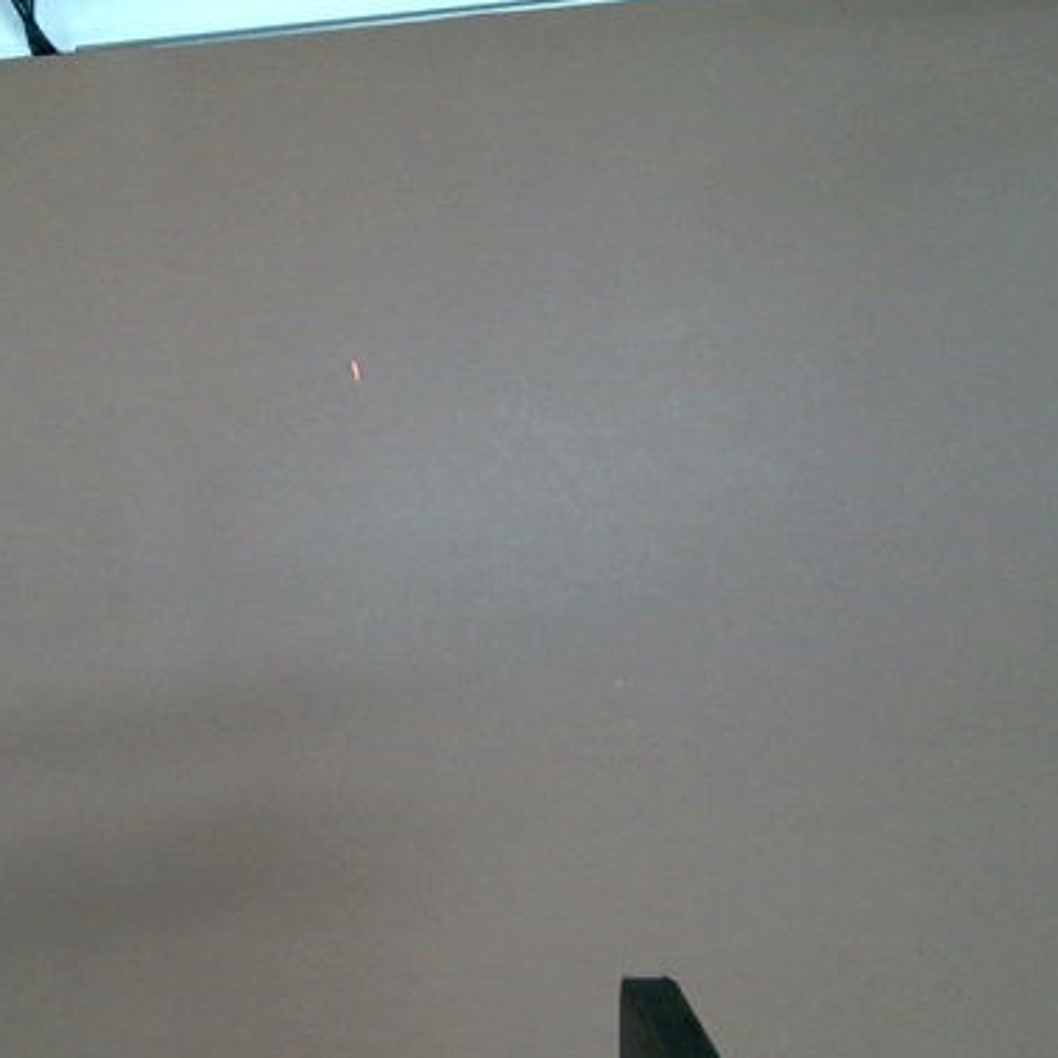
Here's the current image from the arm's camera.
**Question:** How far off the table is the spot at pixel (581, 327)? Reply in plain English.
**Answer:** Measured up from the table, the spot at pixel (581, 327) is at 0.0 inches.

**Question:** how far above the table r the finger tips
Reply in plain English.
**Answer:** The tool tip's height over the table is 17.7 inches.

